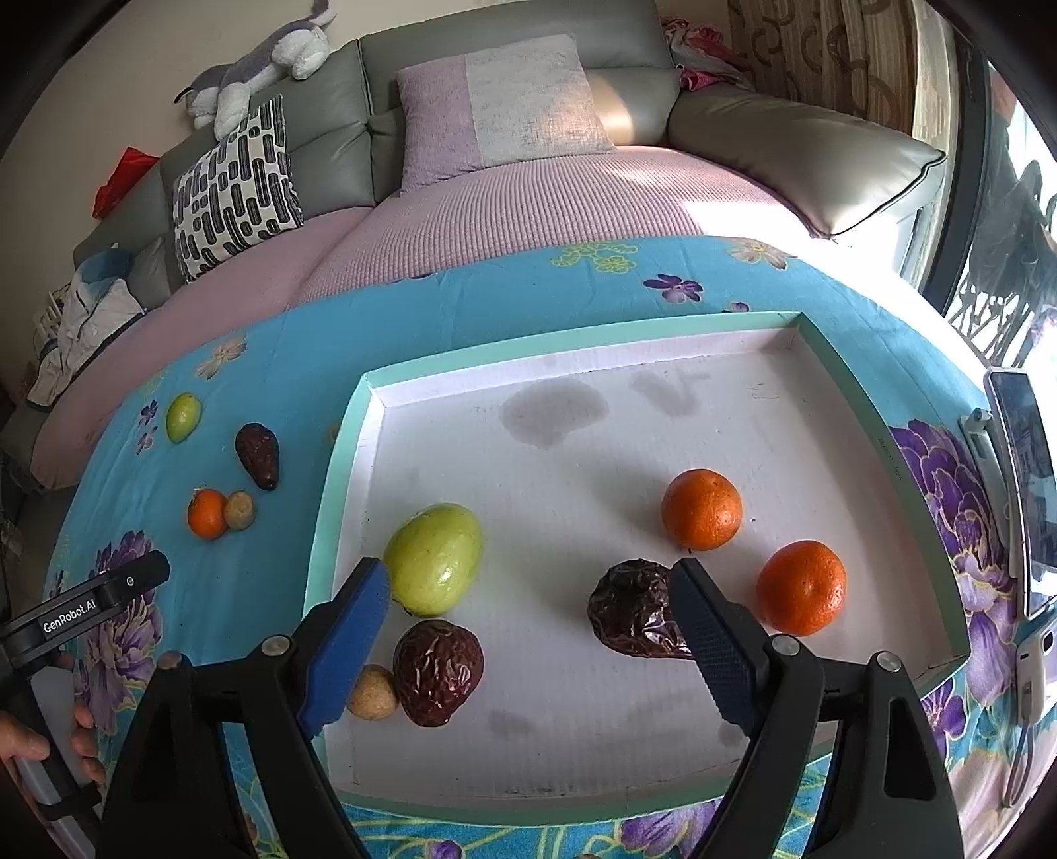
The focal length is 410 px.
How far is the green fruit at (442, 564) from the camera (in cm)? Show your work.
Real size ≈ 3.6 cm
Opposite edges: (403, 525), (467, 589)
Size in the image = √((467 - 403)² + (589 - 525)²) = 91 px
Distance from the camera = focal length · real size / size in the image = 410 · 3.6 / 91 = 16.2 cm
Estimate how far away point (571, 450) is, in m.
0.211
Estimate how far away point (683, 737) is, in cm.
12.2
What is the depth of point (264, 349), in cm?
35.5
